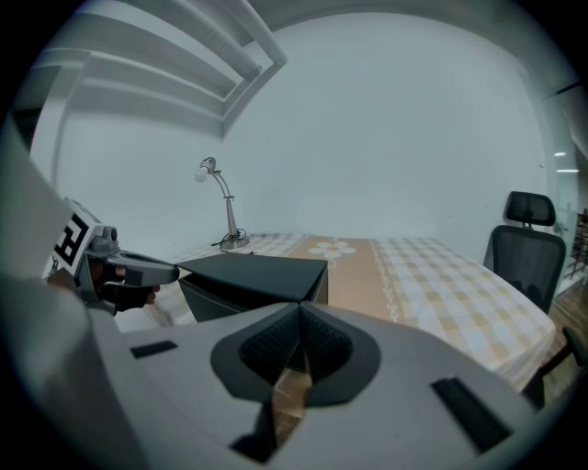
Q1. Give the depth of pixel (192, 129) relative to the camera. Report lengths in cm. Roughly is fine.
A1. 59cm

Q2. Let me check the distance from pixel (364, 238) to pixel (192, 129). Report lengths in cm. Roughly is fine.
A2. 116cm

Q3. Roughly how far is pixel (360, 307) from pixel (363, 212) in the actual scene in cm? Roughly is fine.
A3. 49cm

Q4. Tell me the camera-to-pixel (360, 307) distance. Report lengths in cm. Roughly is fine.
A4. 22cm

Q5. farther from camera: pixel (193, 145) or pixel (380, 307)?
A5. pixel (193, 145)

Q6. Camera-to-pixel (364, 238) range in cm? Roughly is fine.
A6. 63cm

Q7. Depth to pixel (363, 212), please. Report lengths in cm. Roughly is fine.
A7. 61cm

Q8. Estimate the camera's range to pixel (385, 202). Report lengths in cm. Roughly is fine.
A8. 56cm

